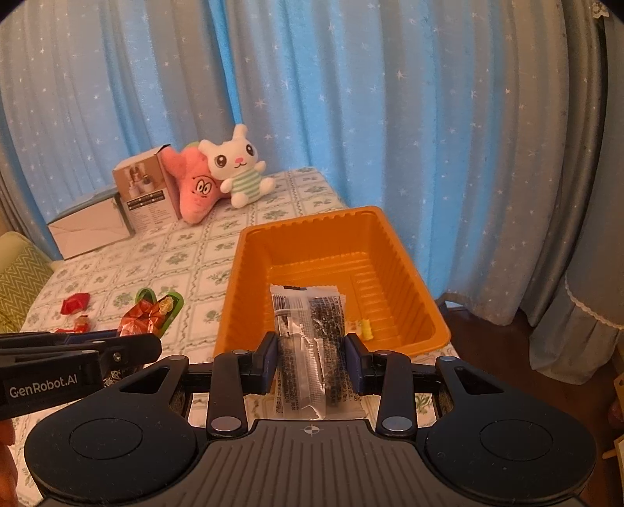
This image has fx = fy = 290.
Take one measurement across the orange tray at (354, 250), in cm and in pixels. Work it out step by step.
Real span ≈ 22.3 cm
Opposite edges: (229, 281), (422, 281)
Span in the image = 422 - 229 = 193 px
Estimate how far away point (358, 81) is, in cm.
71.2
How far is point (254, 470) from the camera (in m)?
0.04
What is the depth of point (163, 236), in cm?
62.6
